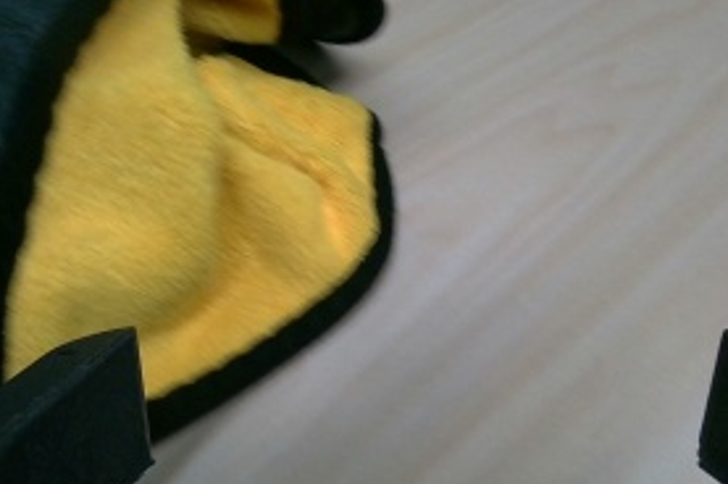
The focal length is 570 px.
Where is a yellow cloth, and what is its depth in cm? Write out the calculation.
Pixel: (203, 227)
Endpoints: (42, 169), (377, 219)
Size in the image = √((377 − 42)² + (219 − 169)²) = 339 px
Actual size ≈ 9.3 cm
Depth = focal length × actual size ÷ size in the image = 570 × 9.3 ÷ 339 = 15.6 cm
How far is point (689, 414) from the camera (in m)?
0.155
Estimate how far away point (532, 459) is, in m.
0.150
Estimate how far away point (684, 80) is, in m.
0.225
